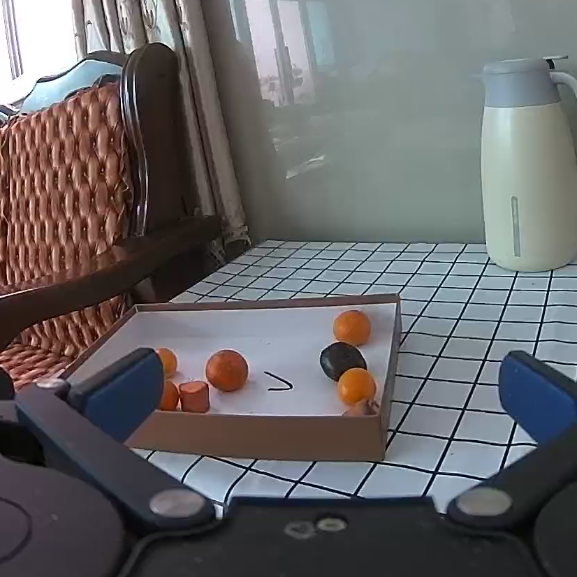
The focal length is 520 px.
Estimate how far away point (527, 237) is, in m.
0.64
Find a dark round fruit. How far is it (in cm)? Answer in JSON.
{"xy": [339, 357], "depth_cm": 47.7}
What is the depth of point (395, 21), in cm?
76.7
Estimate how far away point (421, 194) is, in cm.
83.6
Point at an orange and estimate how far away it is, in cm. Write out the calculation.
Location: (226, 369)
Edges: (205, 370), (248, 370)
Size in the image = 248 - 205 = 43 px
Physical size ≈ 4.2 cm
Distance from the camera = focal length × physical size / size in the image = 520 × 4.2 / 43 = 50.8 cm
